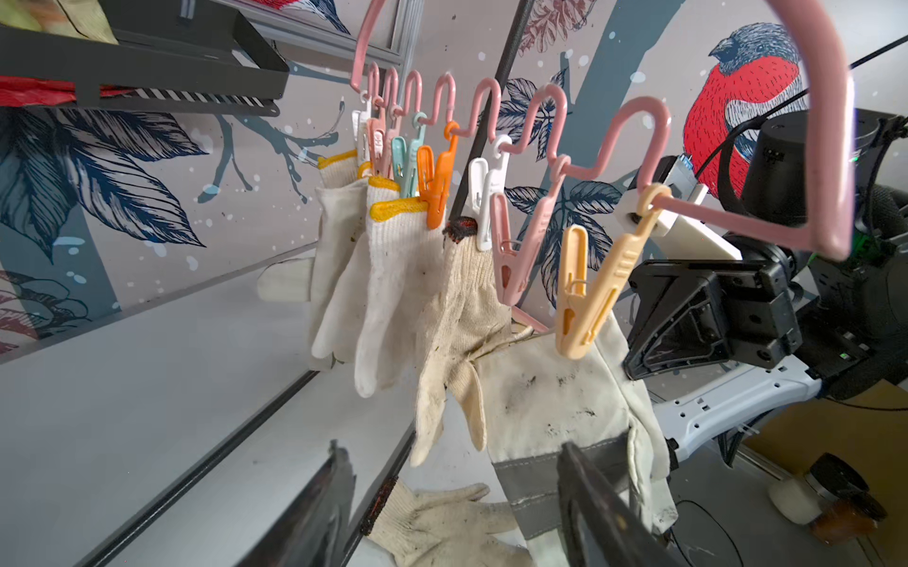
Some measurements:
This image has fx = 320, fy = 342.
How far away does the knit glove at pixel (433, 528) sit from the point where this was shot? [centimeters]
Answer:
In this image, the depth of the knit glove at pixel (433, 528) is roughly 39.9 centimeters.
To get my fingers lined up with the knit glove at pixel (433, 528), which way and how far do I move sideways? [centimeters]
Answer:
Measured sideways from the fingers, the position of the knit glove at pixel (433, 528) is 2.3 centimeters to the left.
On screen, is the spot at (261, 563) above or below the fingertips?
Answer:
In the picture, the spot at (261, 563) is below the fingertips.
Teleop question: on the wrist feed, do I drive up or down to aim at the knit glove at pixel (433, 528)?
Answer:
Aiming the end effector at the knit glove at pixel (433, 528) requires, in the camera image, a move down.
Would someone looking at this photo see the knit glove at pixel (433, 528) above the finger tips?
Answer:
No.
